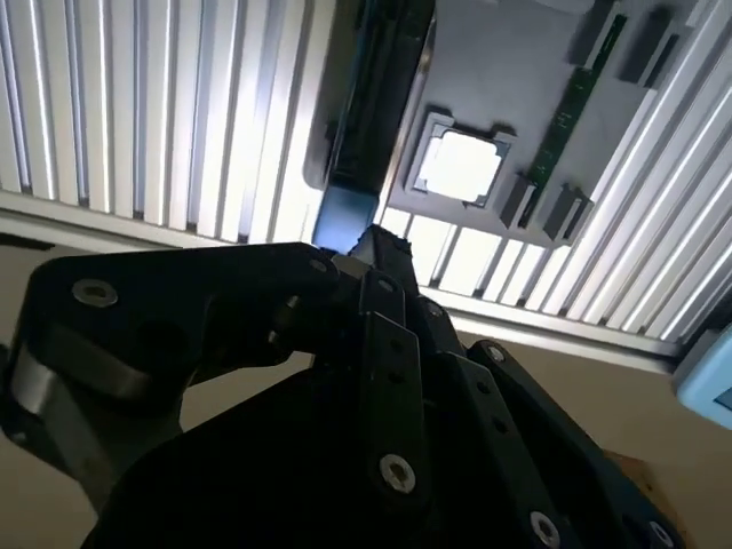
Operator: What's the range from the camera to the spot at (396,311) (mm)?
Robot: about 112 mm
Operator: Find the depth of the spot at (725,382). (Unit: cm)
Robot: about 37.5 cm
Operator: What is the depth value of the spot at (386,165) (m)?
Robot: about 0.165 m
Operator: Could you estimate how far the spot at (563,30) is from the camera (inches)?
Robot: about 10.6 in
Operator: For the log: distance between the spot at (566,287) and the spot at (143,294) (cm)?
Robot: about 35.9 cm
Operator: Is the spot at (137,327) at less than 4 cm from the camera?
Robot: nope
